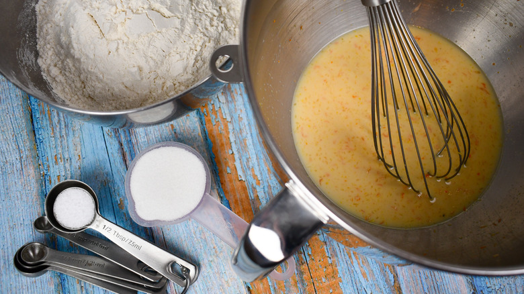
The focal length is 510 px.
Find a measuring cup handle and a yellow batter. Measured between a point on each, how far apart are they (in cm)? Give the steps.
Measuring cup handle: pixel (230, 229), depth ~ 33.1 cm
Yellow batter: pixel (352, 135), depth ~ 33.1 cm
Gap across the image ~ 10.0 cm
Depth gap = 33.1 - 33.1 = 0.0 cm
Straight-line distance = sqrt(gap across the image**2 + depth gap**2) = sqrt(10.0**2 + 0.0**2) = 10.0 cm
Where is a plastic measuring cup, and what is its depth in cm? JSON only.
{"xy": [197, 202], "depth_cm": 32.9}
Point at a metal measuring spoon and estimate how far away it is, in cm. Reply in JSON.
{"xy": [125, 237], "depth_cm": 32.7}
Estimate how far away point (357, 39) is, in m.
0.353
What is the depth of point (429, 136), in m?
0.333
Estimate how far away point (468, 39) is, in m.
0.345
